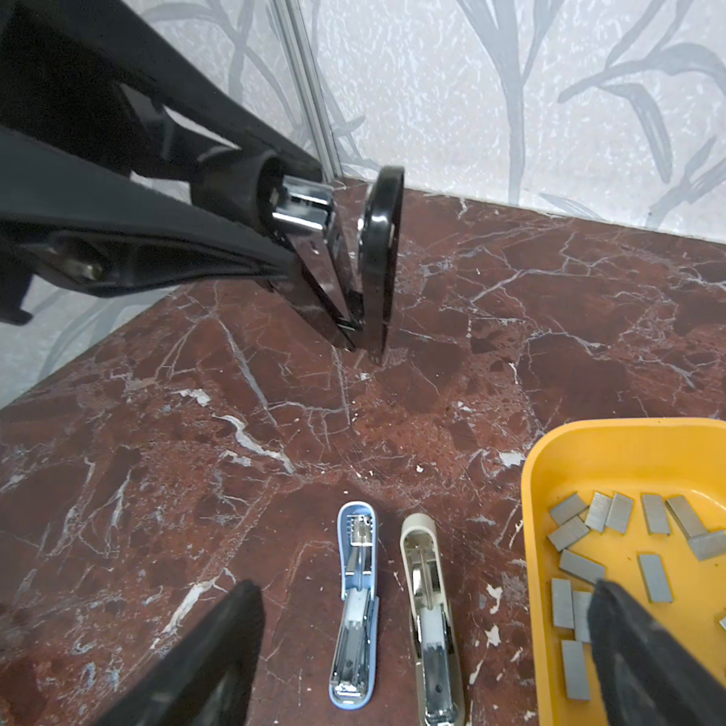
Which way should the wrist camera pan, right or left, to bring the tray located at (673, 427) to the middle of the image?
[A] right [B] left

A

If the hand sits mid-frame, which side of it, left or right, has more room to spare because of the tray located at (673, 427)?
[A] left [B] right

A

